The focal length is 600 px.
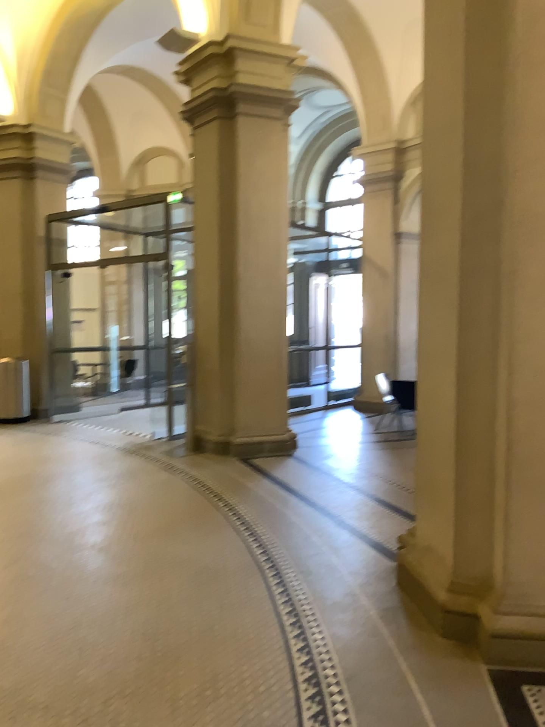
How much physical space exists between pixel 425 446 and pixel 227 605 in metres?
1.39

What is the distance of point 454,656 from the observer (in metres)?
2.81

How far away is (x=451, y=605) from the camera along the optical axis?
2.97 meters

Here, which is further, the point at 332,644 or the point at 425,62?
the point at 425,62

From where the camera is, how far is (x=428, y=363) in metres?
3.25

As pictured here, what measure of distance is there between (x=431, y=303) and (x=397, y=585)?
1658 mm

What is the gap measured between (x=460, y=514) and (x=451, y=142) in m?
1.84

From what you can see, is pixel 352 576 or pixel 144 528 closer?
pixel 352 576

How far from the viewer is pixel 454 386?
9.92 feet

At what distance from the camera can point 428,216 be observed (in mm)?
3168

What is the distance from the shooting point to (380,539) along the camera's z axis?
430 cm

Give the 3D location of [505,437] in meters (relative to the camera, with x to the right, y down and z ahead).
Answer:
(1.08, 0.38, 2.80)

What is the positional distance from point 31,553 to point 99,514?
0.83 m

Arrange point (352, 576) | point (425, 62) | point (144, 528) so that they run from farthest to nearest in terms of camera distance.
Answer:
1. point (144, 528)
2. point (352, 576)
3. point (425, 62)

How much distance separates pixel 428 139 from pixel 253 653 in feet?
8.85

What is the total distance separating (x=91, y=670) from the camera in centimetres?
269

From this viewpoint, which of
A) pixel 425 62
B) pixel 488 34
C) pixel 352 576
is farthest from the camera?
pixel 352 576

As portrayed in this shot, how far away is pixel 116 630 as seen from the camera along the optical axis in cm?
304

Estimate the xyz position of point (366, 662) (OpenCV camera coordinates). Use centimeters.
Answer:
(44, 140, 277)

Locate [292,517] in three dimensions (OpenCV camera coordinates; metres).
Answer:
(0.17, 1.28, 4.78)

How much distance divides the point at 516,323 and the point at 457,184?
0.77 metres

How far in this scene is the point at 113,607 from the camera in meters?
3.28
